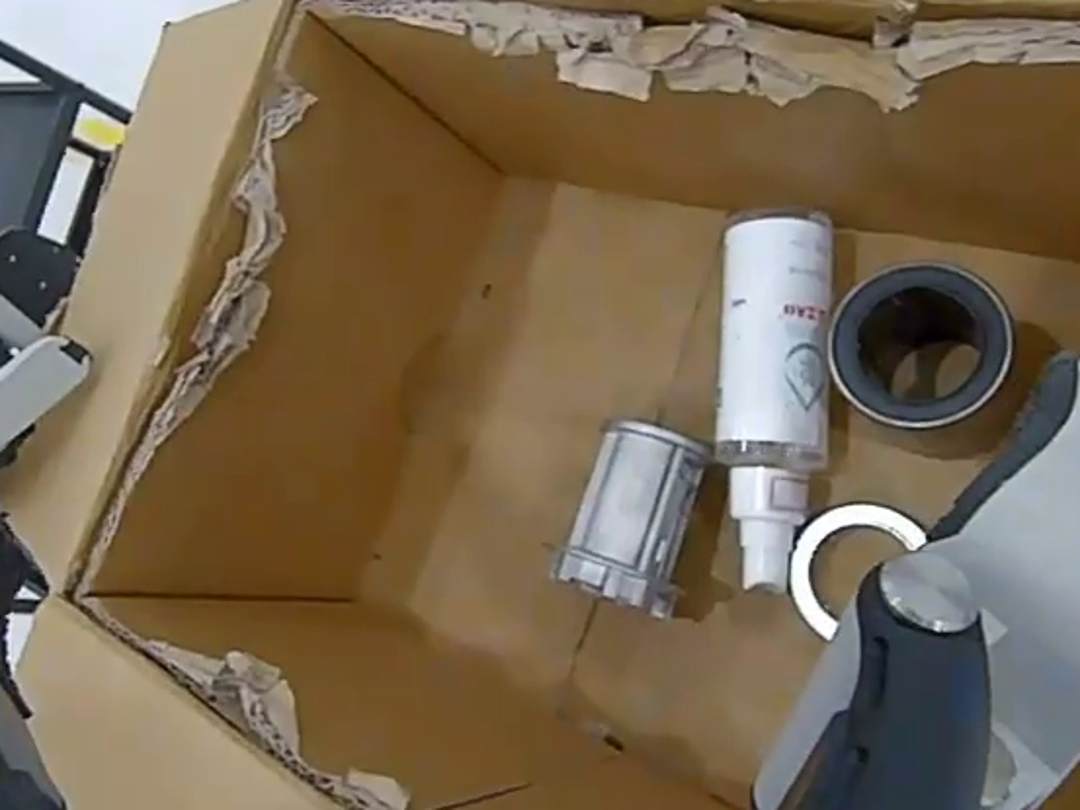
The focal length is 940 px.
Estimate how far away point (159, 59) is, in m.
0.400
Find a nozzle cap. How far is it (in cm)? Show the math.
Location: (768, 526)
Edge pixels: (769, 465), (769, 590)
Apparent size = 590 - 465 = 125 px
Real size ≈ 4.4 cm
Depth = focal length × real size / apparent size = 940 × 4.4 / 125 = 33.1 cm
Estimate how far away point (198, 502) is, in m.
0.344
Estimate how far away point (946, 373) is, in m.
0.300
